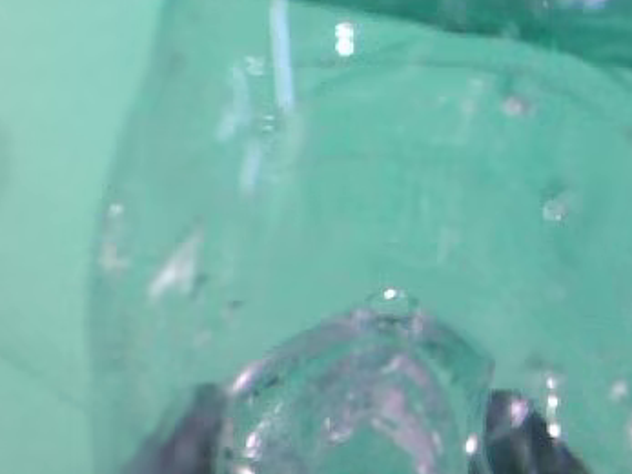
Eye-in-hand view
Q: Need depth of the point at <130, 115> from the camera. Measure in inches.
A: Approximately 15.6 in.
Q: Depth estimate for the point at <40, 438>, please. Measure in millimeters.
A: Approximately 248 mm.
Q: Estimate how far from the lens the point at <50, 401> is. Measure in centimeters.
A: Approximately 25.9 cm.
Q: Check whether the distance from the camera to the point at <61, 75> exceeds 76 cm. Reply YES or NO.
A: NO.
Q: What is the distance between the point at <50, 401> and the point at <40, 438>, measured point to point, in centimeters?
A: Approximately 1.4 cm.
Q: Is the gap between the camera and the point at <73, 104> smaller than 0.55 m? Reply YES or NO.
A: YES.
